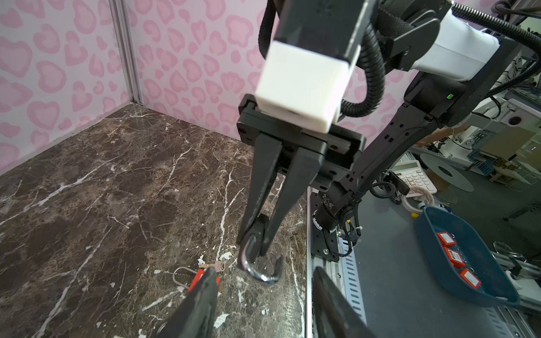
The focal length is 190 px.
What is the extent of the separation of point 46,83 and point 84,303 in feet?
1.689

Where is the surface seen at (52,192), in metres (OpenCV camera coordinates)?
(-0.463, 0.048, 0.415)

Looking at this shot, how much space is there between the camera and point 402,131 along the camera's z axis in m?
0.353

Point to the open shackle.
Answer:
[259,269]

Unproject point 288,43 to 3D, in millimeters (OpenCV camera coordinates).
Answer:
(9, -42, 68)

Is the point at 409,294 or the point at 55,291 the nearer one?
the point at 55,291

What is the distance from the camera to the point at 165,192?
19.14 inches

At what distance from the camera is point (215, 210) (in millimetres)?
486

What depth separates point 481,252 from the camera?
1.773 ft

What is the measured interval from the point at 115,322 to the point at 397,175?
2.777 feet

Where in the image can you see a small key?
(217,265)

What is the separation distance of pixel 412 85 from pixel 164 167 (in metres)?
0.608

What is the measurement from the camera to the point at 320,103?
0.069 m

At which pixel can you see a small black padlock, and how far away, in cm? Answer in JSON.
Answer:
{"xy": [261, 225], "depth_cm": 13.7}

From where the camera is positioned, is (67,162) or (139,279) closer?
(139,279)

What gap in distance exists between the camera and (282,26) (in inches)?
2.70

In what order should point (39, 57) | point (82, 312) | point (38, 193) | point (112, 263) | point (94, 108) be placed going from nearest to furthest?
1. point (82, 312)
2. point (112, 263)
3. point (38, 193)
4. point (39, 57)
5. point (94, 108)

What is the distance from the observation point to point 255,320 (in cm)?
34.9

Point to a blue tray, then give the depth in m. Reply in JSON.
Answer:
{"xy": [468, 257], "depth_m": 0.564}

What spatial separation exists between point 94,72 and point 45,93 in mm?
151

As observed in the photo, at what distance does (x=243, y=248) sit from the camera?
0.124 m
